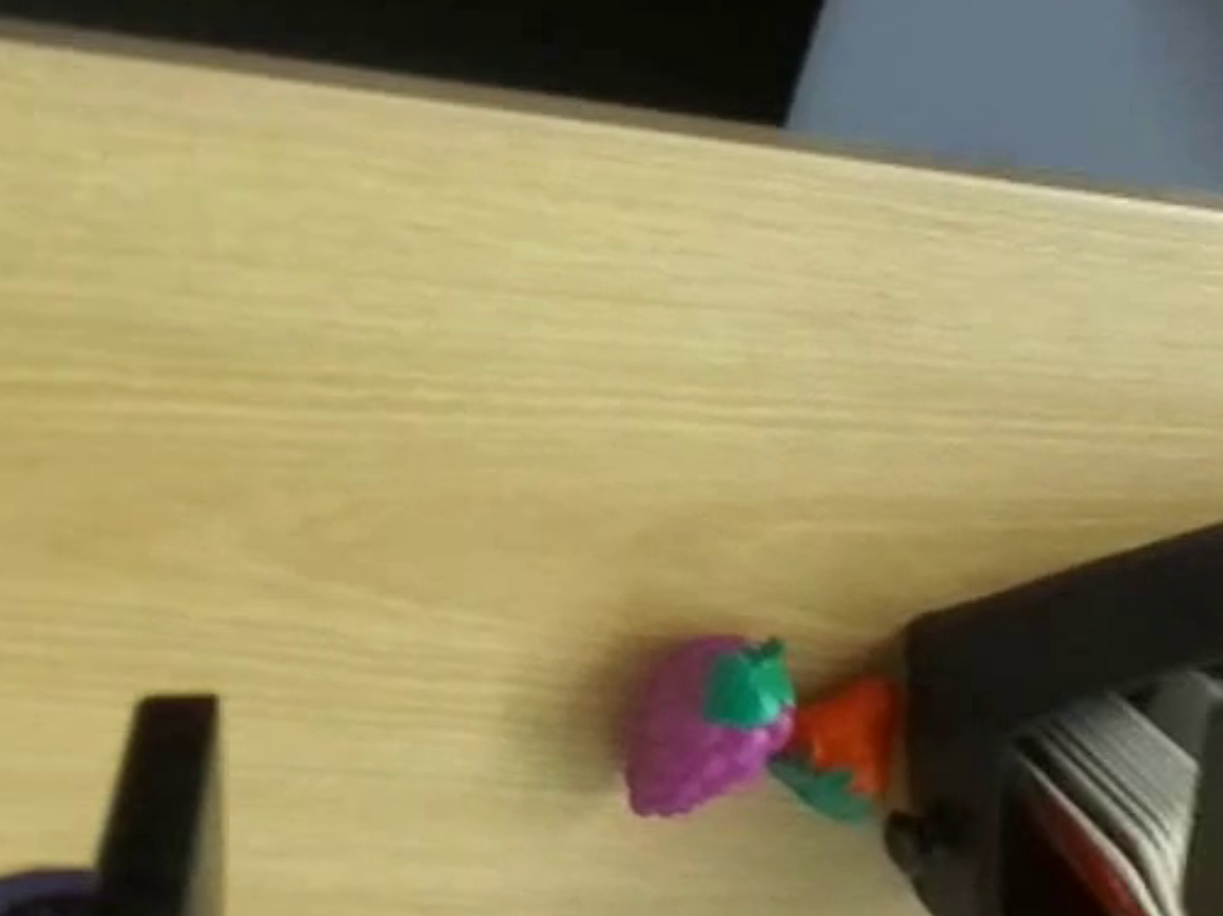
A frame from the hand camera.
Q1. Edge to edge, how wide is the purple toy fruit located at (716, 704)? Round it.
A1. 2 in

